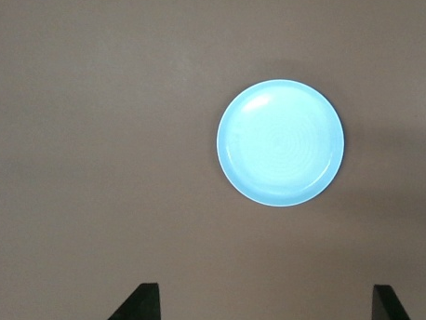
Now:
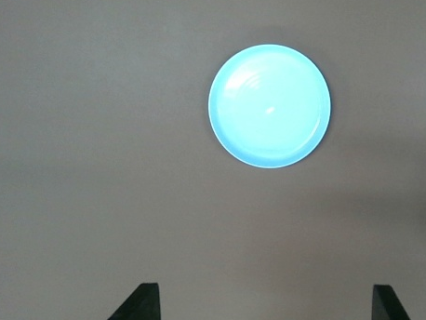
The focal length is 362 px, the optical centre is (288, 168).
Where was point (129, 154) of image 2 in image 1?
[135, 191]
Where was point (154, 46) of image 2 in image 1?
[161, 80]
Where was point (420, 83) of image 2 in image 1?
out of view
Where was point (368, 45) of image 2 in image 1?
[382, 78]
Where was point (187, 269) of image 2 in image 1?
[194, 308]
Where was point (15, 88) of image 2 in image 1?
[18, 125]
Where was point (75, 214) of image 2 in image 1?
[79, 252]
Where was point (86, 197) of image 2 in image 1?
[90, 235]
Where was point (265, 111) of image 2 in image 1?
[275, 147]
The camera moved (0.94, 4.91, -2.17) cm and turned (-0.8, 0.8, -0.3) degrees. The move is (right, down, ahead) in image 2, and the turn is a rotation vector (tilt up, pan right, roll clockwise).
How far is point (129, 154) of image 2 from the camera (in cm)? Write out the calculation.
Same point in image 1: (135, 191)
Lens distortion: small
Corrected for the turn = (135, 191) rotated by (0.8, -0.8, 0.3) degrees = (129, 185)
Disparity in y = 185 - 154 = 31 px
Pixels from centre = 185 - 168 = 17 px
Depth = (focal length × move down - pixels from centre × move ahead) / disparity = (362 × 4.91 - 17 × (-2.17)) / 31 = (1777.42 - (-36.89)) / 31 = 1814.31 / 31 = 58.5 cm
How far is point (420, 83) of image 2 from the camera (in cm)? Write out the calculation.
Same point in image 1: out of view, so can't triangulate
Depth by eye ≈ 55.5 cm
